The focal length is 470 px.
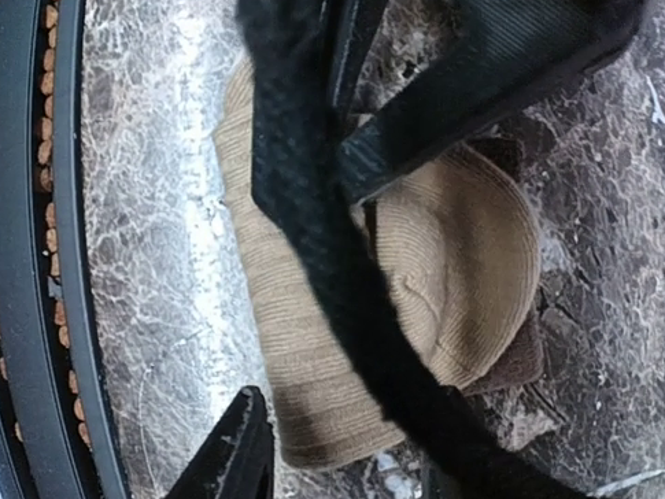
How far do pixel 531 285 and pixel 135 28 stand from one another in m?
0.135

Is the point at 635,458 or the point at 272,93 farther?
the point at 635,458

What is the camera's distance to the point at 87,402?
12.8cm

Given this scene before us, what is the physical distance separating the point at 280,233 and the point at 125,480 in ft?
0.319

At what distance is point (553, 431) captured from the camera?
125mm

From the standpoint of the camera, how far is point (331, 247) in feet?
0.311

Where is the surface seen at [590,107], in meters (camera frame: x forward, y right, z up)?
(0.121, 0.076, 0.042)

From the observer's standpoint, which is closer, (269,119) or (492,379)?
(269,119)

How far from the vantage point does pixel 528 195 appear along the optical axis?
12.3 cm

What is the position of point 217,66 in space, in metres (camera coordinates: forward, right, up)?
(0.123, -0.033, 0.052)

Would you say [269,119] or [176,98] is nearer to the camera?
[269,119]

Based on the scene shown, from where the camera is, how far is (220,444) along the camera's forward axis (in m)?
0.061

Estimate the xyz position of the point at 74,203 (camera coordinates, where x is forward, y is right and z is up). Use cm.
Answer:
(12.6, -7.7, 1.4)

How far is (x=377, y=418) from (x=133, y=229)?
0.083 metres

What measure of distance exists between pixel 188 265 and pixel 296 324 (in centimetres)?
3.9

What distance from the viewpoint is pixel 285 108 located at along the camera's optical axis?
86 millimetres

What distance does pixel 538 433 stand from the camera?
4.91 inches

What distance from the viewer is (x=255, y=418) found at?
0.071 m

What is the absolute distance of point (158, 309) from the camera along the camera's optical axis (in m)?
0.126

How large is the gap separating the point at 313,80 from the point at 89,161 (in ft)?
0.264
